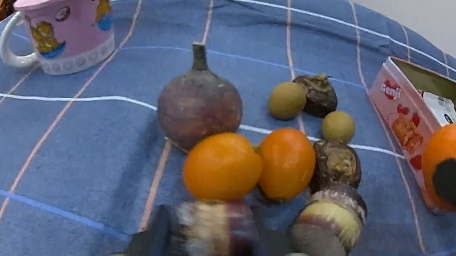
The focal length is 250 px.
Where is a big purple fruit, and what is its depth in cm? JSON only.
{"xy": [198, 111], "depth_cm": 12.8}
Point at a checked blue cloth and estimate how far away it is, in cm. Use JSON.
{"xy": [10, 134], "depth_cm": 15.0}
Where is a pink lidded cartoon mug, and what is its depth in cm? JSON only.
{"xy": [71, 27], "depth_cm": 17.4}
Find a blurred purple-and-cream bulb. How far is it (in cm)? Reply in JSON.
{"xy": [214, 234], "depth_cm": 9.3}
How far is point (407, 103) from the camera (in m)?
0.163
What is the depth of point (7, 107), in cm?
17.0
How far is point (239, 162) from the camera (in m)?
0.113
